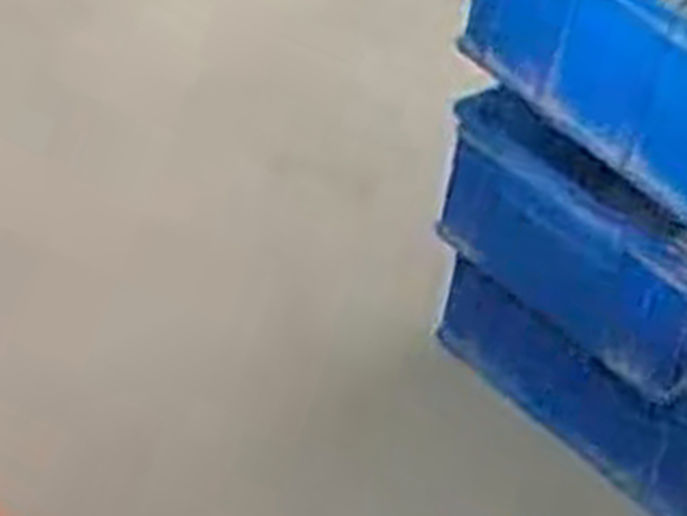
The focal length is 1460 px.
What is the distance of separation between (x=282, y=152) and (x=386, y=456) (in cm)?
31.6

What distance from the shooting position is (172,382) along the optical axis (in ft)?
4.91

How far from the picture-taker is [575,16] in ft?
3.41

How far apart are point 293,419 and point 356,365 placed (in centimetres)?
8.8

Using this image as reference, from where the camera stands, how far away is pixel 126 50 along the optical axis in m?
1.53

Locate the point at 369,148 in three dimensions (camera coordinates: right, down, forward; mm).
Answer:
(25, -106, 1407)

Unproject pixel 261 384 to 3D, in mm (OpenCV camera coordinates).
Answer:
(-82, 127, 1480)

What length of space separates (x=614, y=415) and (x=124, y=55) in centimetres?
68.6

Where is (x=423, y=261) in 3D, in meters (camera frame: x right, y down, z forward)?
(0.077, 0.003, 1.399)

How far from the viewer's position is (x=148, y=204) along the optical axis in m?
1.48

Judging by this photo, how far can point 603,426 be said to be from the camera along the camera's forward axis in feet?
3.71

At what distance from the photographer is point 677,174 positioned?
3.393 ft

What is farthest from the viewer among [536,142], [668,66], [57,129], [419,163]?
[57,129]

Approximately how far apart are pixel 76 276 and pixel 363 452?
339 millimetres

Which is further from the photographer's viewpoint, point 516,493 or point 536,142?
point 516,493

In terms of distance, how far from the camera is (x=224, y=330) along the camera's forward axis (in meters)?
1.48

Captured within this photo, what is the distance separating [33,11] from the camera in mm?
1573

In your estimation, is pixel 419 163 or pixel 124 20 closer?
pixel 419 163

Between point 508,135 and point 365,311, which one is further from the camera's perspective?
point 365,311

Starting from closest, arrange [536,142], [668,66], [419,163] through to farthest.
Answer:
[668,66], [536,142], [419,163]

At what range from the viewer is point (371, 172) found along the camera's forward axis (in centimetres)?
140.3

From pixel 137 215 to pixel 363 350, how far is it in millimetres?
266

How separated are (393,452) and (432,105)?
34.5cm
